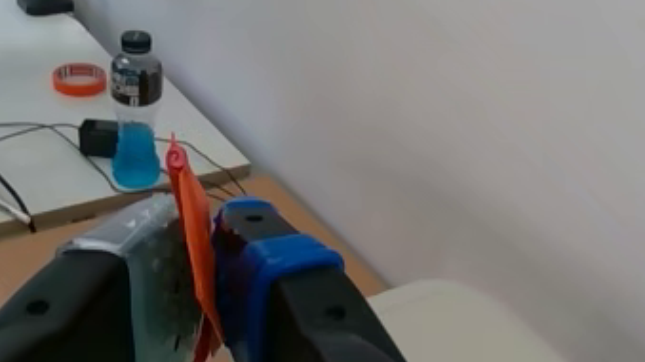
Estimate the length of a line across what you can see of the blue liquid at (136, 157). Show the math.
Physical size ≈ 9.3 cm
Endpoints: (136, 122), (136, 187)
Apparent size = 187 - 122 = 65 px
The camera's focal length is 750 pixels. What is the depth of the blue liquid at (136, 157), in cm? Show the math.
Depth = focal length × physical size / apparent size = 750 × 9.3 / 65 = 107.3 cm
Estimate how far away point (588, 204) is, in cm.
69.1
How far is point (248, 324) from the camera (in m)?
0.107
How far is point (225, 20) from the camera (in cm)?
116.3
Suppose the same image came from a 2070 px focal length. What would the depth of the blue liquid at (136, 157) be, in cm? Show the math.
Depth = focal length × physical size / apparent size = 2070 × 9.3 / 65 = 296.2 cm
